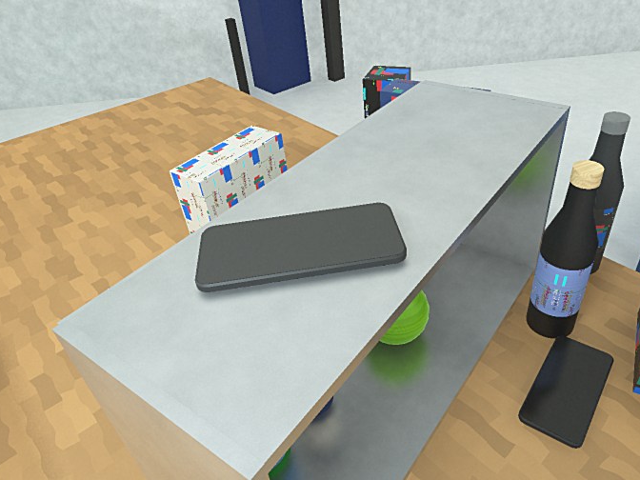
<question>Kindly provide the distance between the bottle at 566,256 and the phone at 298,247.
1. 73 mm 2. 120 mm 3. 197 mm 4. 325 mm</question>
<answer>4</answer>
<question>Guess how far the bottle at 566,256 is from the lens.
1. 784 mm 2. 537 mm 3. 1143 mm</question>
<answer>2</answer>
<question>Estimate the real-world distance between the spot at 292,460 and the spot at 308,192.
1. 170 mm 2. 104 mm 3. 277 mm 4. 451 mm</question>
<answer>3</answer>
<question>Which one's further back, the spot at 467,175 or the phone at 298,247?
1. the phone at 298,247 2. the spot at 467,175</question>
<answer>2</answer>
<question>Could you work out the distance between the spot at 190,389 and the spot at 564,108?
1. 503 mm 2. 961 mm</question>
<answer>1</answer>
